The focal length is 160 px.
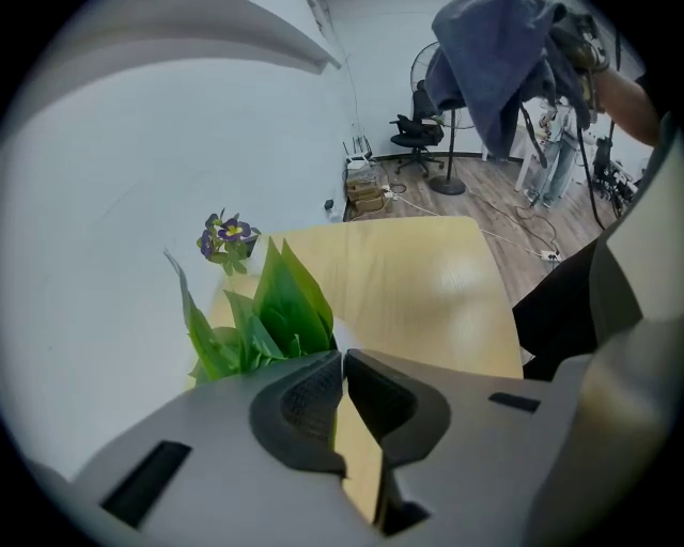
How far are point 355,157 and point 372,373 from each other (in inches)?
75.34

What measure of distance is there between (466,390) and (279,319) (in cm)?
10.9

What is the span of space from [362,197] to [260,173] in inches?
46.40

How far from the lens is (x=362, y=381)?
0.08m

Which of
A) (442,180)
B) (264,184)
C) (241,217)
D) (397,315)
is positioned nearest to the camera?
(397,315)

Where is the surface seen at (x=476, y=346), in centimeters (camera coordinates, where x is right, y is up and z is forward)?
(19.0, -10.6, 17.8)

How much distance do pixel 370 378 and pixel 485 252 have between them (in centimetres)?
32.7

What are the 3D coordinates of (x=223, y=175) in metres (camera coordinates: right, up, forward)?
(-0.333, 0.272, 0.353)

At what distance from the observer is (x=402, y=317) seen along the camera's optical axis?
230mm

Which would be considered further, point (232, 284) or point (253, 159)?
point (253, 159)

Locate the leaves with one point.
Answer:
[267, 311]

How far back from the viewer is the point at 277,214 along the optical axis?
0.59 metres

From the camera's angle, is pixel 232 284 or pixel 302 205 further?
pixel 302 205

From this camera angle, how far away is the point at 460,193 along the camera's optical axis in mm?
1374

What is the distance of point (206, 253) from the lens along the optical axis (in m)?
0.24

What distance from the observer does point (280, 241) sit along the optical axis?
0.40 metres

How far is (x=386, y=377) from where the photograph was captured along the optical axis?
6.6 centimetres

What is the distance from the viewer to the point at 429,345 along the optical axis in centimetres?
19.9
